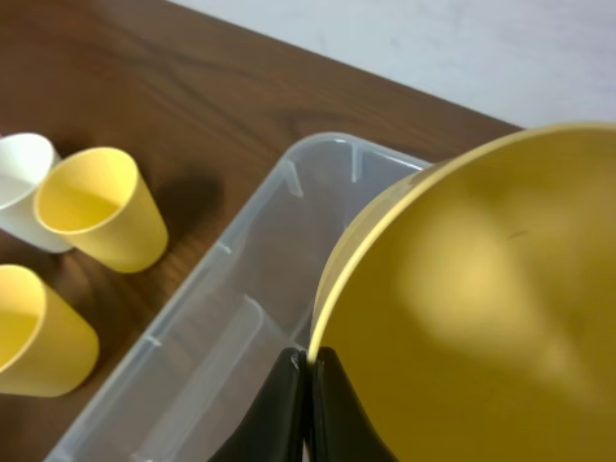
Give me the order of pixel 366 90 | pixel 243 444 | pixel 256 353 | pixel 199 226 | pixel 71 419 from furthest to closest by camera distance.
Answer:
pixel 366 90 → pixel 199 226 → pixel 71 419 → pixel 256 353 → pixel 243 444

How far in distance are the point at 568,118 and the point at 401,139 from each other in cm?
13.5

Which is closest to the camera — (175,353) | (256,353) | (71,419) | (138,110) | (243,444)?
(243,444)

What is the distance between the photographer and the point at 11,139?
33.1 centimetres

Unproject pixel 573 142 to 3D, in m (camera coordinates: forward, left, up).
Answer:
(0.104, -0.066, 0.022)

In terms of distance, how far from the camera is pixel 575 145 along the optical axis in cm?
10.6

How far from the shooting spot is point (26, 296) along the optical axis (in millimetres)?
273

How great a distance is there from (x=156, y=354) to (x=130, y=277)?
19.6cm

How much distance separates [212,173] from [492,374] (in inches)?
12.46

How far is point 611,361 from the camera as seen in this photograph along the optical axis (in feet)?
0.43

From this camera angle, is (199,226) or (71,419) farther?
(199,226)

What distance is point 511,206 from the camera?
130 mm

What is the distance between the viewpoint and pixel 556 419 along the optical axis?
5.35 inches

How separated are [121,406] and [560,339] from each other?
164 millimetres

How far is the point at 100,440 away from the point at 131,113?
38.4 centimetres

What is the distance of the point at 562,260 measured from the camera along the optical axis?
135mm

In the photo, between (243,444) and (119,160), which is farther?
(119,160)

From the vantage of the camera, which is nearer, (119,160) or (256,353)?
(256,353)

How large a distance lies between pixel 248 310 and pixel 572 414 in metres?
0.14

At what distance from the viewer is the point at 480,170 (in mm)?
118

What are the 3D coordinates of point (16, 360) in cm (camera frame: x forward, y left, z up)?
(22.7, 16.0, -7.1)

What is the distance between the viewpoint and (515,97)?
0.36 m

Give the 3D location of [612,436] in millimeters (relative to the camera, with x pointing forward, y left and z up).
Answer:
(128, -93, -63)
